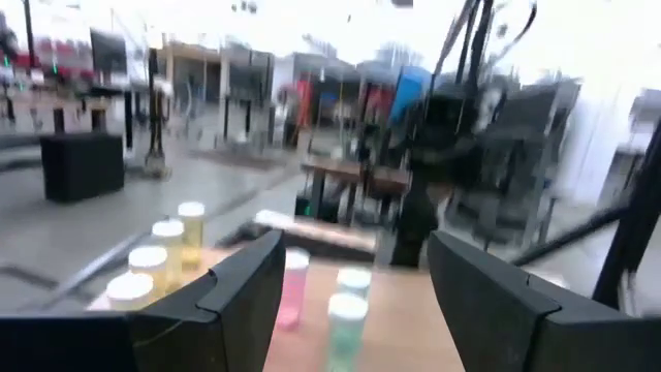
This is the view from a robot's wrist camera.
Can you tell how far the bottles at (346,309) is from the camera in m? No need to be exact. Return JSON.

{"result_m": 0.2}

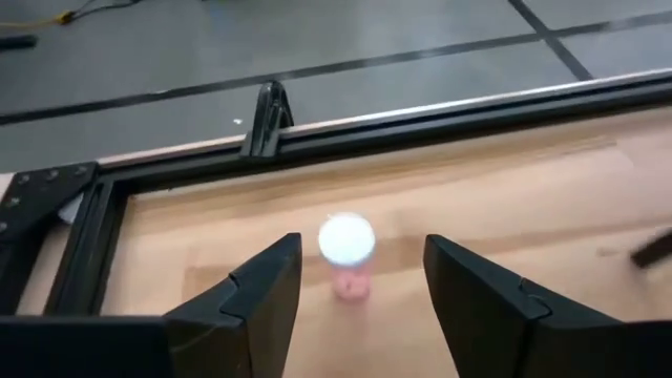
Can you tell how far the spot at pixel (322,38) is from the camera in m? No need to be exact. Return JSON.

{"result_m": 1.9}

